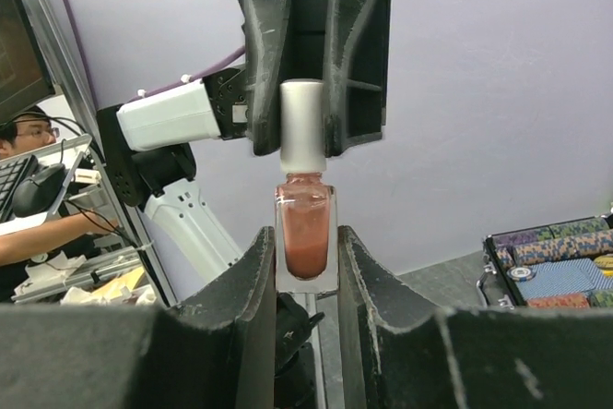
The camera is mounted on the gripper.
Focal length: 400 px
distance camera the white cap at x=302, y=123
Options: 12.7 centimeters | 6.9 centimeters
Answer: 12.7 centimeters
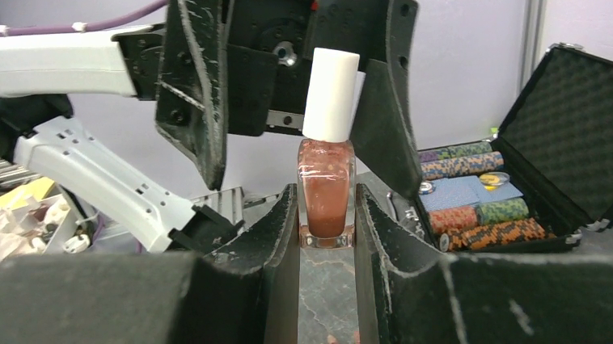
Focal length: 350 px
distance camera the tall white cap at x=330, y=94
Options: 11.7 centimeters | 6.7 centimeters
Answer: 11.7 centimeters
